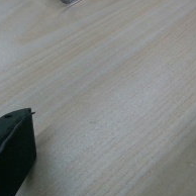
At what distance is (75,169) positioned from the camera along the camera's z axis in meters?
0.106

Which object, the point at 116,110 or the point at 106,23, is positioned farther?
the point at 106,23

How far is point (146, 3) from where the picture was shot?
0.165m

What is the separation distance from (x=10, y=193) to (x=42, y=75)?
76 millimetres

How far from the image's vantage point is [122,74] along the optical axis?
13.3 cm

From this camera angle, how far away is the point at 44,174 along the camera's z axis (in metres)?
0.105

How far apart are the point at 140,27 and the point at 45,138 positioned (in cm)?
9.8

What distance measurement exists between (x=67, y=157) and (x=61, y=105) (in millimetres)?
30

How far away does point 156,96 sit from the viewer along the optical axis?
125mm

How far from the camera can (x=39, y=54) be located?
5.62 inches

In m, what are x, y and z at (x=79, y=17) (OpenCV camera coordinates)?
(-0.013, -0.057, 0.159)

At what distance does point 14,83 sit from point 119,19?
8.4 cm

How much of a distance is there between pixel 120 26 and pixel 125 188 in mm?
106

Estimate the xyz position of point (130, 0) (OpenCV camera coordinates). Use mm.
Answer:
(25, -74, 167)

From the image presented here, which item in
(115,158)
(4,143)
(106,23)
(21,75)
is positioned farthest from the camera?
(106,23)

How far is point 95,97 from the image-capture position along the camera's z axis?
0.126 m

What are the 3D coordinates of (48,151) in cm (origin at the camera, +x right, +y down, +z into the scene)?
(-2.5, 2.7, 11.1)

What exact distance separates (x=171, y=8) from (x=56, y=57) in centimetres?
9.3

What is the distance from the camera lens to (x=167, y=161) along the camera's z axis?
4.18 inches

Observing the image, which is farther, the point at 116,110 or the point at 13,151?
the point at 116,110

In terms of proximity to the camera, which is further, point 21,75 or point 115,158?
point 21,75

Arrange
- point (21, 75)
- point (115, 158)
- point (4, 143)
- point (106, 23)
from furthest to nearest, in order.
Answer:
point (106, 23) > point (21, 75) > point (115, 158) > point (4, 143)

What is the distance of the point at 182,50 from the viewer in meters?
0.142
